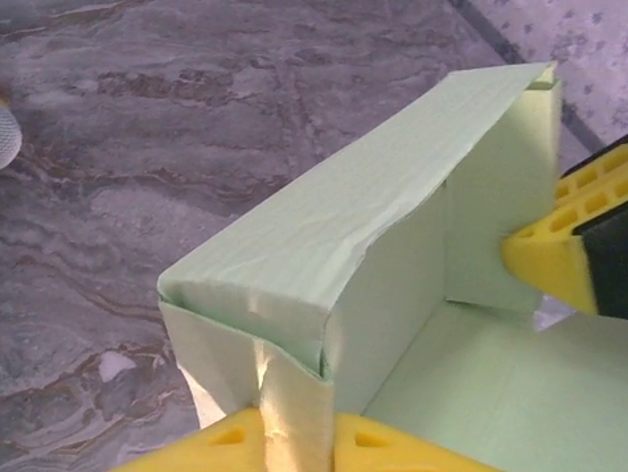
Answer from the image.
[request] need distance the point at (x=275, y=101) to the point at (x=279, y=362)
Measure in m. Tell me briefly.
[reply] Around 0.435 m.
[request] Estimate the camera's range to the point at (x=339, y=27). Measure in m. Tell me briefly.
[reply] Around 0.585 m.
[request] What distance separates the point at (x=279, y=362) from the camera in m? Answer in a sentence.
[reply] The point at (x=279, y=362) sits about 0.081 m away.
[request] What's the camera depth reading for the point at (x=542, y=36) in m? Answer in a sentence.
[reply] Its depth is about 0.716 m.
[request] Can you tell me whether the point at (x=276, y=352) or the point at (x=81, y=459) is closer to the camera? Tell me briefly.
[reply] the point at (x=276, y=352)
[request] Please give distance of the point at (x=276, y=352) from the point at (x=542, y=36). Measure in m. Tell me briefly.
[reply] Roughly 0.765 m in a straight line.
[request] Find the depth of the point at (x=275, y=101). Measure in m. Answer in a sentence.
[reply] I'd say 0.489 m.
